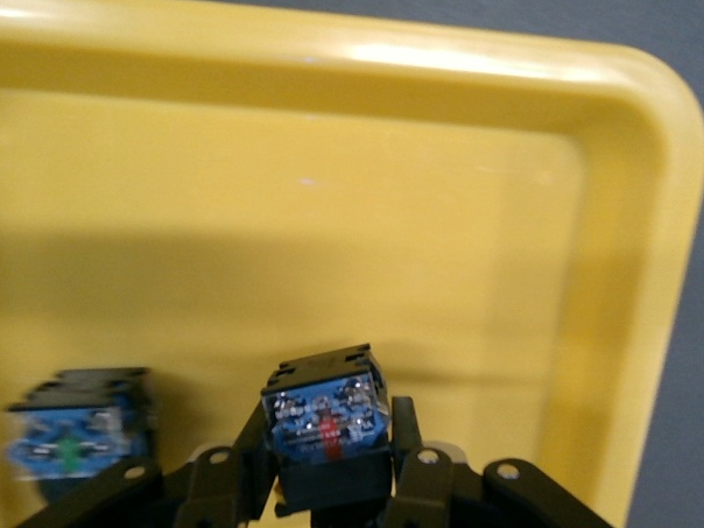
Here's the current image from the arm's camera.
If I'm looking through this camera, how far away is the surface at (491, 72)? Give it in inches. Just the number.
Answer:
5
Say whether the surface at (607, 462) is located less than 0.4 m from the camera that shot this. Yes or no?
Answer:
yes
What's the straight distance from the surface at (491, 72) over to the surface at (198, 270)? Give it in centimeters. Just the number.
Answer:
12
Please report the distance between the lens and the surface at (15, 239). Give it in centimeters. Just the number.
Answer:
15
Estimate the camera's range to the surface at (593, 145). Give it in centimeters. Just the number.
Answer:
16
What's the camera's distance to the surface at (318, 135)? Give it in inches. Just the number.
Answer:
6
